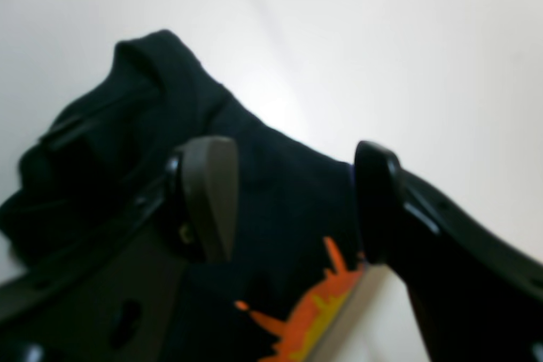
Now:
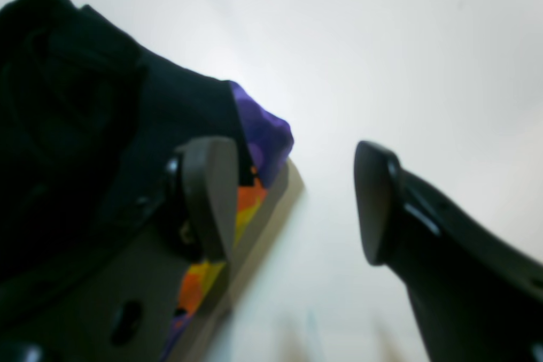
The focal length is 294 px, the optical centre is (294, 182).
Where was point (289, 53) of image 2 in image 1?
[343, 98]
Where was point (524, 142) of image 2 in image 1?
out of view
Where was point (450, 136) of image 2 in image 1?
[505, 189]
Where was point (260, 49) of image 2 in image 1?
[314, 93]
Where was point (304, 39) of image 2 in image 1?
[358, 85]
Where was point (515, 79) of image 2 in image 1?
out of view
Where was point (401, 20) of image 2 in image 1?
[454, 68]
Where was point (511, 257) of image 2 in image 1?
on the gripper
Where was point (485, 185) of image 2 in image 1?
out of view
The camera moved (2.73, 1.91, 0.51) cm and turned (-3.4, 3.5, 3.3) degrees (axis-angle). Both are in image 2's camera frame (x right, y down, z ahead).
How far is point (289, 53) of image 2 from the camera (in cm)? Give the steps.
Same point in image 1: (343, 98)
Lens distortion: small
Corrected for the turn = (343, 98) rotated by (3.4, -3.5, -3.3) degrees = (320, 77)
Parallax in x = 320 − 289 = 31 px
Pixels from centre = 320 − 294 = 26 px
Depth = (focal length × move right − pixels from centre × move ahead) / parallax = (294 × 2.73 − 26 × 0.51) / 31 = (802.62 − 13.26) / 31 = 789.36 / 31 = 25.5 cm
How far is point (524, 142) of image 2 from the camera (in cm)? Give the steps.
Same point in image 1: out of view, so can't triangulate
Depth by eye ≈ 23.2 cm
